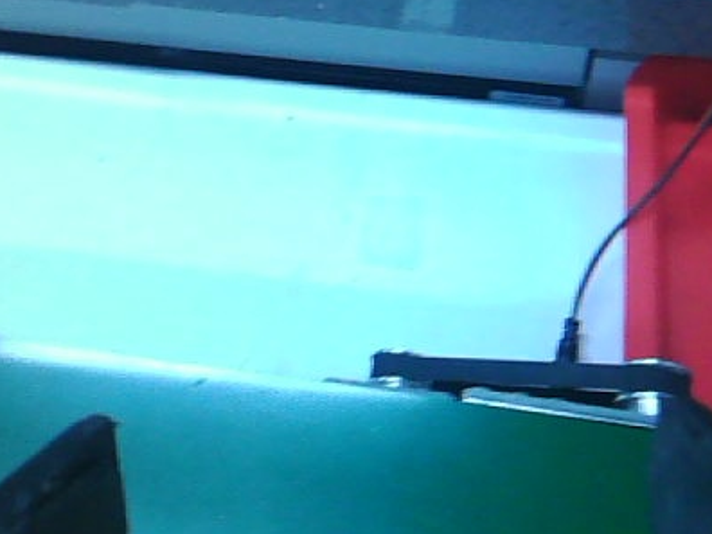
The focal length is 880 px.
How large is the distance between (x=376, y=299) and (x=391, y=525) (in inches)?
5.44

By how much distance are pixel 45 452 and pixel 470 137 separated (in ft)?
1.22

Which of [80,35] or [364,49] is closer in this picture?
[364,49]

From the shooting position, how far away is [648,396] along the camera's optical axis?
0.31 m

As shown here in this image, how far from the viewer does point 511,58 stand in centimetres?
43.9

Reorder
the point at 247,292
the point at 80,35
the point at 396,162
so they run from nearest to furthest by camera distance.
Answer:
the point at 247,292 < the point at 396,162 < the point at 80,35

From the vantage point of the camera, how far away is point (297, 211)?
0.44m

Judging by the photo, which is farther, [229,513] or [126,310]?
[126,310]

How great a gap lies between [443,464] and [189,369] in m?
0.10

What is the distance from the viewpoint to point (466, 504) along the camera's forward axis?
11.51 inches

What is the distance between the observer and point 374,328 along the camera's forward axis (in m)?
0.40

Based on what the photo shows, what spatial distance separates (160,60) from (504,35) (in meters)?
0.20

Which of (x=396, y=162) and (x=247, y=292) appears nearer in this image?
(x=247, y=292)

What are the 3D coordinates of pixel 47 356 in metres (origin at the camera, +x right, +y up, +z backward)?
(-0.113, -0.033, -0.330)

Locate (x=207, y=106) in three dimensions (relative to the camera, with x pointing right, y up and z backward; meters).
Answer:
(-0.080, 0.086, -0.475)

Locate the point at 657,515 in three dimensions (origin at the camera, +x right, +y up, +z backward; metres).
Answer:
(0.039, -0.032, -0.114)

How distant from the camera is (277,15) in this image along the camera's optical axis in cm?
42.4

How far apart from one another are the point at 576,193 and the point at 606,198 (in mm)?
15

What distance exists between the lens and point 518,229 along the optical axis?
1.383ft

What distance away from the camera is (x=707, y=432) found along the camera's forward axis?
0.10 meters

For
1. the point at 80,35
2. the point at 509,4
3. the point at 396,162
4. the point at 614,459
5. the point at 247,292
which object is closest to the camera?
the point at 614,459

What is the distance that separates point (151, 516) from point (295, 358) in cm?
11.6

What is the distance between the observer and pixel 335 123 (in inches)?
18.19
